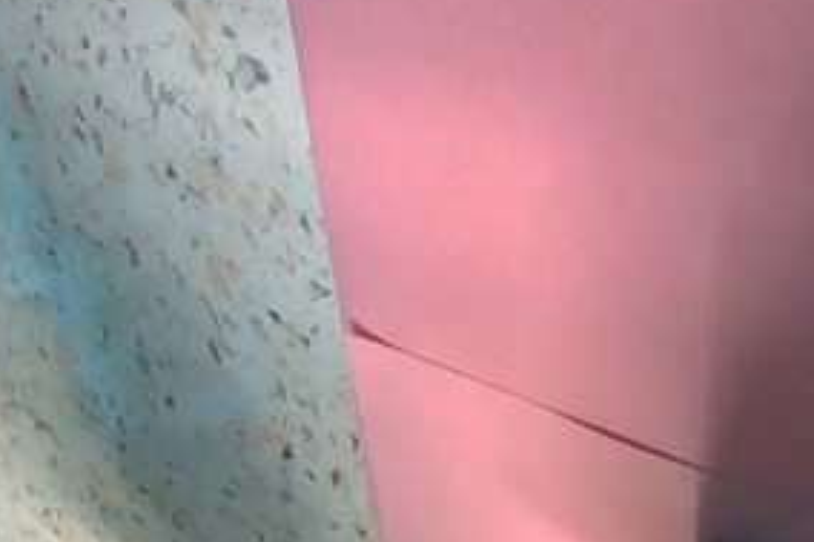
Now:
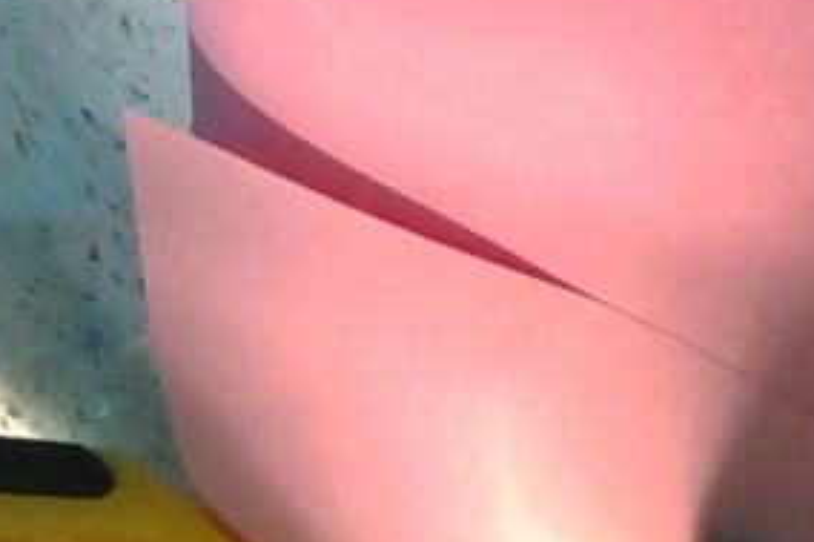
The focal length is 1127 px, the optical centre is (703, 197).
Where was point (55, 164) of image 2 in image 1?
[247, 367]
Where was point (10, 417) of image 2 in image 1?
out of view
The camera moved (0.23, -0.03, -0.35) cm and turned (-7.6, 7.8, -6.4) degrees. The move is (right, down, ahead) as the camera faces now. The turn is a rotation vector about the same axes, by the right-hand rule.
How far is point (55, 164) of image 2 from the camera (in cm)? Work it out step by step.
Same point in image 1: (247, 367)
Lens distortion: small
With the camera's turn undone = (247, 367) rotated by (7.6, -7.8, 6.4) degrees = (53, 159)
Shift in y = 159 − 164 = -5 px, too small to triangulate
Estimated depth ≈ 12.7 cm
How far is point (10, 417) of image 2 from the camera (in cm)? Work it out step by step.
Same point in image 1: out of view, so can't triangulate
Estimated depth ≈ 16.3 cm
